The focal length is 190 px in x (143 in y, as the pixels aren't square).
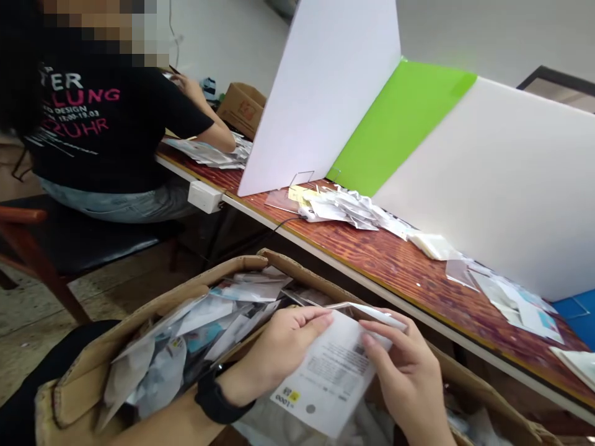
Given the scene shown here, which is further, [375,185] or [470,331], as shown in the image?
[375,185]

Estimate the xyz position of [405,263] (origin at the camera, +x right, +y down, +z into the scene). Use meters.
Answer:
(0.316, 0.158, 0.547)

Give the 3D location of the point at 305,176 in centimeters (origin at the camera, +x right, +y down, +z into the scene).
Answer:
(3.3, -24.1, 75.9)

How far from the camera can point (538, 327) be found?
493 mm

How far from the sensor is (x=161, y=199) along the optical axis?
653 millimetres

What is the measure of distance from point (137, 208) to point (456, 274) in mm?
1045

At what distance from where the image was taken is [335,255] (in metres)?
0.47

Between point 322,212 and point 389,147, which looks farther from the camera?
point 389,147

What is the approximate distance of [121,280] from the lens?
0.95 metres

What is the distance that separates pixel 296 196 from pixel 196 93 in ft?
1.73

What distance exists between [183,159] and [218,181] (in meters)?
0.15

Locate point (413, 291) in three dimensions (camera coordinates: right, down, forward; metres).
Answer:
(0.277, 0.215, 0.446)

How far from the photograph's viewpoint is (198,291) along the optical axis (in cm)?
39.6

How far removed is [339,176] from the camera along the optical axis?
0.94 meters

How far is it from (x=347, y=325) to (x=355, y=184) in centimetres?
80.5

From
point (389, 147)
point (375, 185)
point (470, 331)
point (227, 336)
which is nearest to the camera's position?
point (227, 336)

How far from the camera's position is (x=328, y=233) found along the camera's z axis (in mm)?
539

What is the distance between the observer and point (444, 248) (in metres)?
0.67

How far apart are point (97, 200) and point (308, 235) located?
0.62 m

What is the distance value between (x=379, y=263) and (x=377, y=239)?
15.2cm

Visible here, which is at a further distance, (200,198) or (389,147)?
(389,147)

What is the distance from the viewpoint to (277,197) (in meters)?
0.61

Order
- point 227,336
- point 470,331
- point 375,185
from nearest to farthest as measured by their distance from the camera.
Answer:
point 227,336 → point 470,331 → point 375,185
